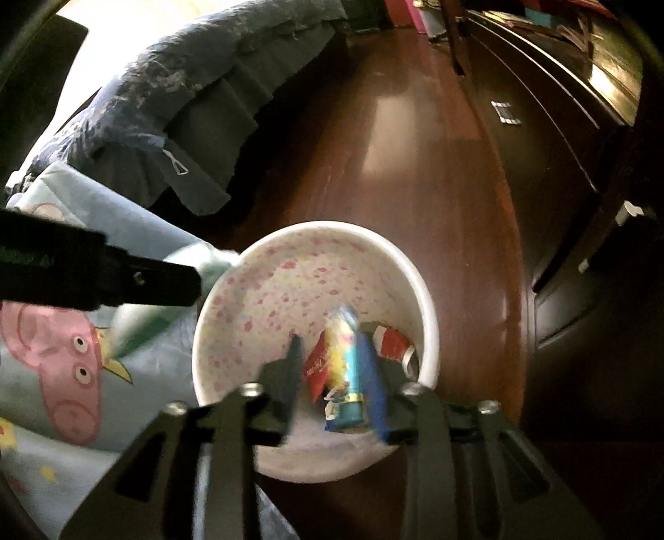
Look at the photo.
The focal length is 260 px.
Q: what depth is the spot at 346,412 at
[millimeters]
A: 100 mm.
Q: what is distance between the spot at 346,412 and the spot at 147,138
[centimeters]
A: Best guess: 51.8 cm.
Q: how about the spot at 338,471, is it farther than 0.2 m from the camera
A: No
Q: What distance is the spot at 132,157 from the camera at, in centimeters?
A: Close to 41.2 cm.
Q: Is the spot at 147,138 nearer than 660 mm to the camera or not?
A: Yes
